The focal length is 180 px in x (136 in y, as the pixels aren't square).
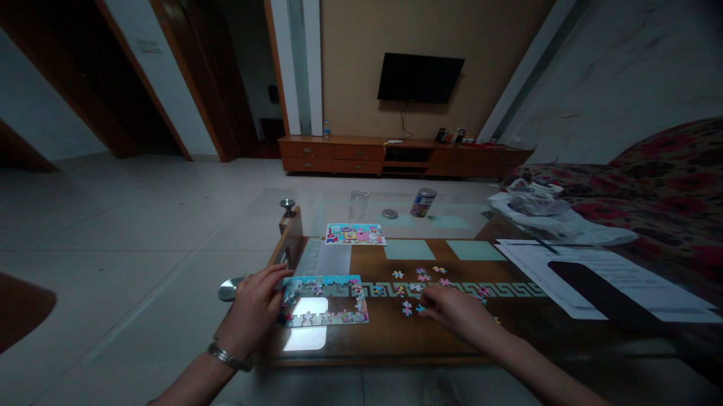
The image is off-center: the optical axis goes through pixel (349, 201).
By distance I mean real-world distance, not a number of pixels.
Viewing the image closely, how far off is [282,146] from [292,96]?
57.7 cm

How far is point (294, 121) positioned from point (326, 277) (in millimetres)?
1893

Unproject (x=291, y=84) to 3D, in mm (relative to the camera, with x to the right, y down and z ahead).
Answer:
(-497, -1324, 1509)

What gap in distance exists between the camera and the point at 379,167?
1.745 meters

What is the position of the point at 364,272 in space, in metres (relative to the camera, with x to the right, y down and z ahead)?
(0.058, 0.379, 0.697)

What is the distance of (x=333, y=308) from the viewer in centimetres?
30.5

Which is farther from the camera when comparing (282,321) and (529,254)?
(529,254)

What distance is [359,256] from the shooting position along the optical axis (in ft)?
2.550

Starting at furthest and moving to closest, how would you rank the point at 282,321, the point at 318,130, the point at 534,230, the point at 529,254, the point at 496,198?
the point at 318,130
the point at 496,198
the point at 534,230
the point at 529,254
the point at 282,321

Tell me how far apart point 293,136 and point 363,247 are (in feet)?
5.391

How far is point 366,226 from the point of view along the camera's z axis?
1.698 ft

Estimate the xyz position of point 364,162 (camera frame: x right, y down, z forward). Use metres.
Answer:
(0.139, -0.486, 1.694)

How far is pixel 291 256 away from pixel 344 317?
0.439 meters

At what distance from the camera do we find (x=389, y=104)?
5.438 feet

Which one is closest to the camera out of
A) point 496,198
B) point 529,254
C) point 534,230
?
point 529,254

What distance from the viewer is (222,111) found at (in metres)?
1.919

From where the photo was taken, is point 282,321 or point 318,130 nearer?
point 282,321

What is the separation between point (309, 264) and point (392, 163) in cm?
143.6

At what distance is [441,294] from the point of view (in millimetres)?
271

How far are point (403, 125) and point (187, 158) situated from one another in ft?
7.865

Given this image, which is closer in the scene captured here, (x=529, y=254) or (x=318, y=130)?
(x=529, y=254)

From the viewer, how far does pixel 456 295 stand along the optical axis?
0.263 metres

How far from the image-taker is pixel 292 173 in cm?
184.6
